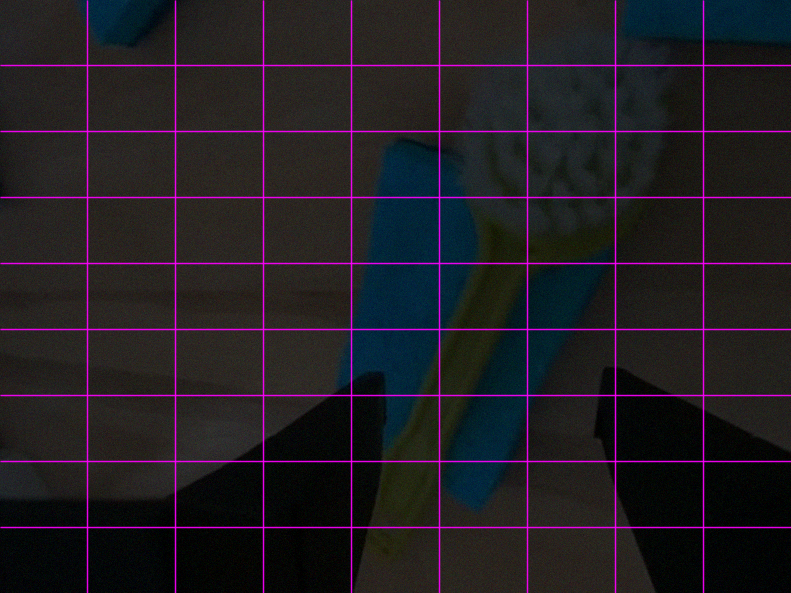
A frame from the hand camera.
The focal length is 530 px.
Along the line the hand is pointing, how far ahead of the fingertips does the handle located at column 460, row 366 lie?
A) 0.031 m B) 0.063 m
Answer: A
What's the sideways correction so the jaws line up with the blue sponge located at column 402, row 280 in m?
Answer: Left: 0.020 m.
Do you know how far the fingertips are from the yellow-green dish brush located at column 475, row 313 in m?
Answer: 0.026 m.
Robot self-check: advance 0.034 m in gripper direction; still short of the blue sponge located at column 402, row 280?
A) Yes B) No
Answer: A
